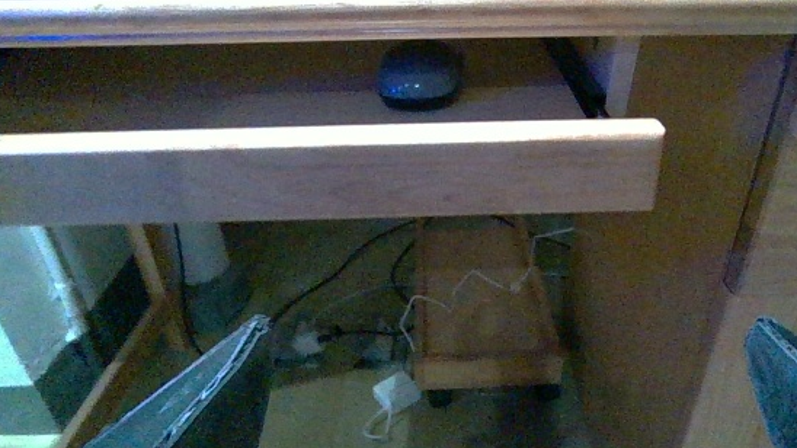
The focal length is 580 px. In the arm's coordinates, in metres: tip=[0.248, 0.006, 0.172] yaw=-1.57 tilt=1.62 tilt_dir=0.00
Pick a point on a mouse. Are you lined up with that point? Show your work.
Mouse: at (418, 74)
Where the gripper would land, going straight down: (504, 339)
Offset right in the picture ≈ -0.032 m
Offset up in the picture ≈ 0.249 m
Picture right, in the arm's axes = (cos(yaw), sin(yaw)) = (cos(-1.57), sin(-1.57)) = (0.001, -1.000)
Picture up, in the arm's axes = (-sin(yaw), cos(yaw)) = (1.000, 0.001)
Move = offset right × picture right + offset up × picture up = -0.032 × (0.001, -1.000) + 0.249 × (1.000, 0.001) = (0.249, 0.032) m
Target = tip + move = (0.248, 0.006) + (0.249, 0.032) = (0.497, 0.038) m
Length of the move = √(0.249² + 0.032²) = 0.251 m
Lined up (within 0.02 m)? 0.251 ≥ 0.02, so no
